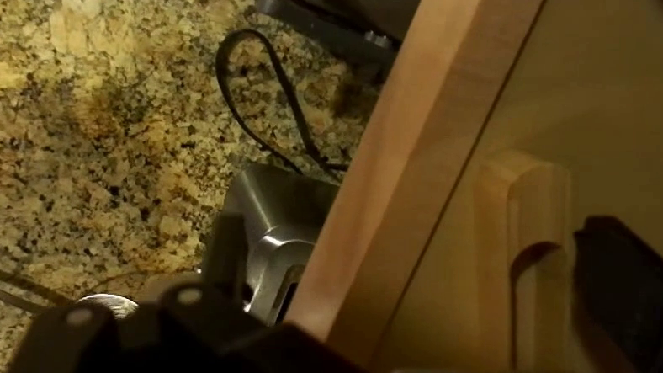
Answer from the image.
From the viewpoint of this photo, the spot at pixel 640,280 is 13 centimetres away.
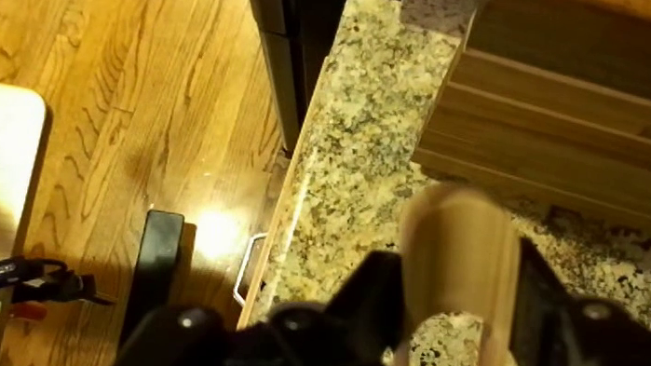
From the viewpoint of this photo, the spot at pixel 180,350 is 11 centimetres away.
